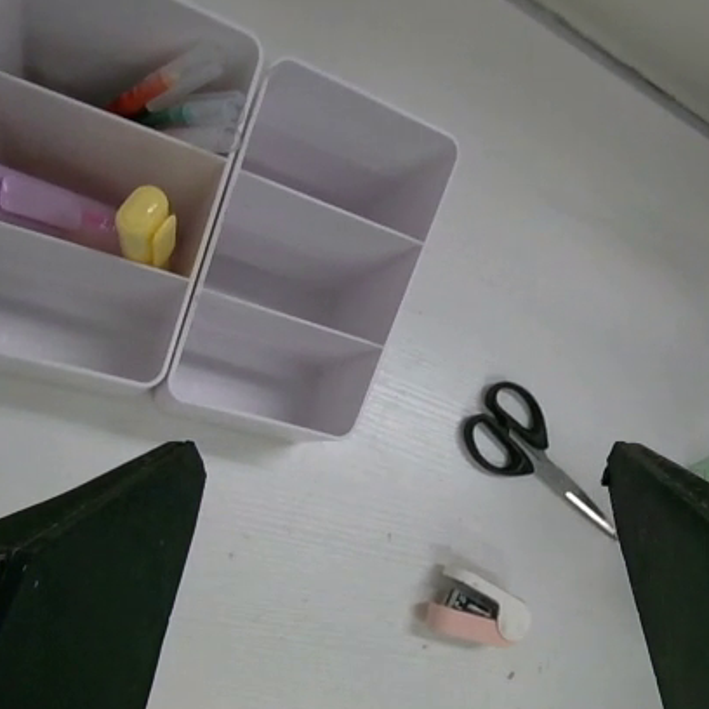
1. The purple highlighter near (x=28, y=200) within 41 cm of the fingers' ends? Answer yes or no.
yes
2. If the jaws kept going straight ahead, would they pass within 5 cm of the yellow highlighter near (x=145, y=223)? Answer yes or no.
no
3. Let me know the depth of the yellow highlighter near (x=145, y=223). Roughly is fine.
around 27 cm
